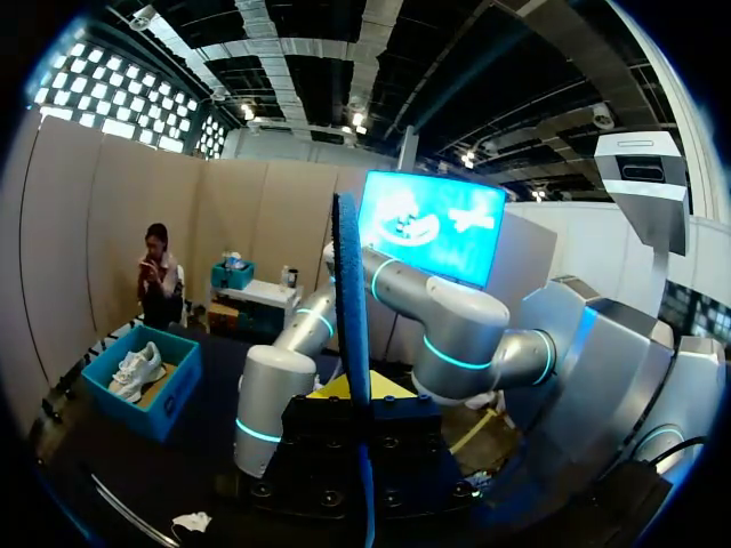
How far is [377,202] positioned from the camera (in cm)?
173.9

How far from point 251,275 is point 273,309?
1.438ft

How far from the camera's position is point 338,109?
4.58 m

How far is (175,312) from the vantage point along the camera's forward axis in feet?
5.04

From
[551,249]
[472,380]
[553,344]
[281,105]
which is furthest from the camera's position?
[281,105]

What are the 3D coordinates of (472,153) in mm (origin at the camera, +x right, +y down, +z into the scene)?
(2757, -3203, 5096)

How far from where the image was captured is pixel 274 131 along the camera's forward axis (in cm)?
573.8

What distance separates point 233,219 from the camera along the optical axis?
2.24 meters

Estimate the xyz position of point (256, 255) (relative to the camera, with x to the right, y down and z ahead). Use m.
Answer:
(-1.096, -0.249, 2.292)

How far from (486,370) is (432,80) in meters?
4.71

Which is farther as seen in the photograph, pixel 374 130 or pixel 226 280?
pixel 374 130

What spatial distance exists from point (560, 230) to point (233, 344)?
3190 millimetres

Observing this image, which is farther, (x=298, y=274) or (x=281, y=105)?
(x=281, y=105)

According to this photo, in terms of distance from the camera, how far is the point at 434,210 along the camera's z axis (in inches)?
59.74

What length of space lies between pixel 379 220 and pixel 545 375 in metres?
1.55

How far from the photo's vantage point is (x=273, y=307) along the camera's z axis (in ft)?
6.20

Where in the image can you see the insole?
[352,297]

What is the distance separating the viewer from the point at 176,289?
1545 mm
